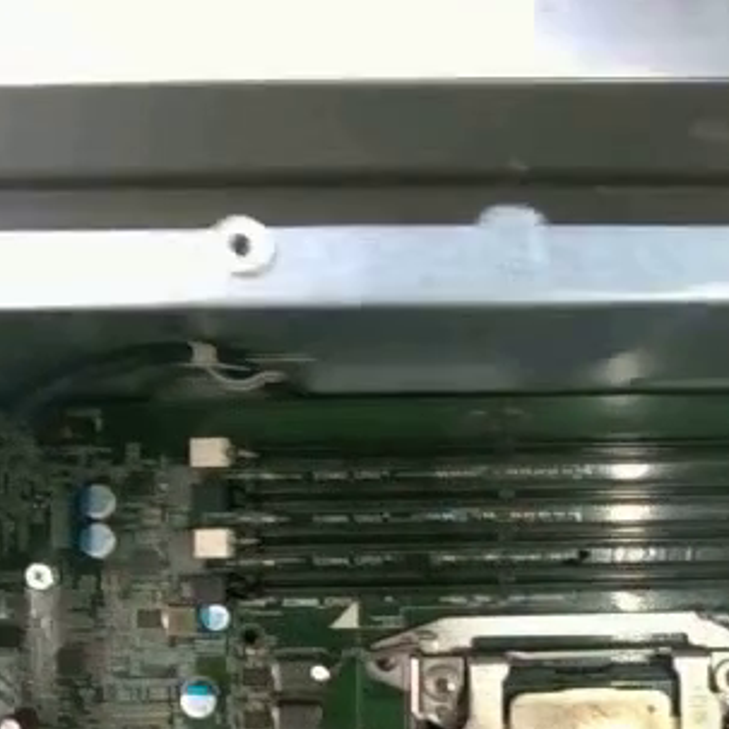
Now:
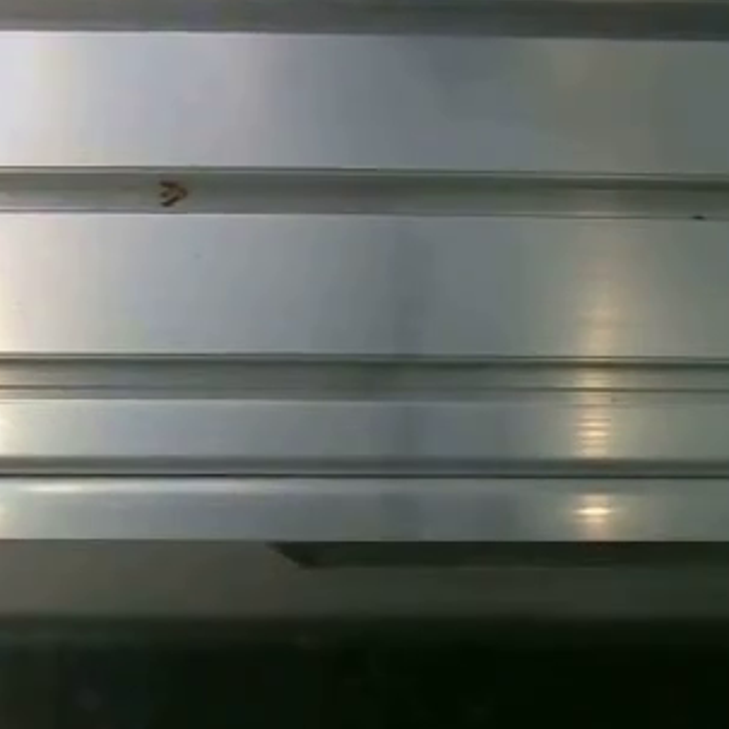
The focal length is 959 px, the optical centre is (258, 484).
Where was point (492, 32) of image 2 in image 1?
out of view
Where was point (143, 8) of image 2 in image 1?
out of view
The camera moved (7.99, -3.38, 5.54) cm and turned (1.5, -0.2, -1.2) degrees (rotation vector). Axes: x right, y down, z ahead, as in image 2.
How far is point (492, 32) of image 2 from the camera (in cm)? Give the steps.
In image 1: out of view, so can't triangulate
Depth by eye ~ 20.6 cm
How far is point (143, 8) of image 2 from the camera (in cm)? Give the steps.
In image 1: out of view, so can't triangulate
Depth by eye ~ 20.4 cm
